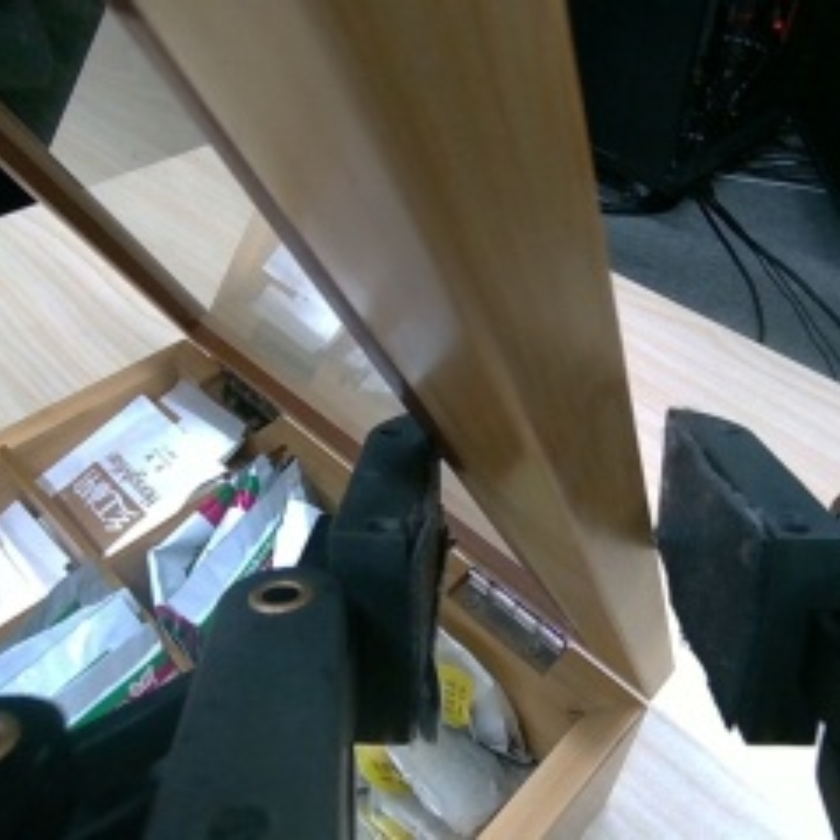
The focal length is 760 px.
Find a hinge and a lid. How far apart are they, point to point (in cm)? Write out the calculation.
Hinge: pixel (530, 638), depth ≈ 22.3 cm
Lid: pixel (390, 117), depth ≈ 4.5 cm
Difference in the image plane ≈ 8.4 cm
Depth difference = 22.3 − 4.5 = 17.8 cm
Total distance = √(difference in the image plane² + depth difference²) = √(8.4² + 17.8²) = 19.7 cm
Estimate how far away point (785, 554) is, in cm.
7.1
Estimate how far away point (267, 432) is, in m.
0.276
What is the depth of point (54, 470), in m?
0.281
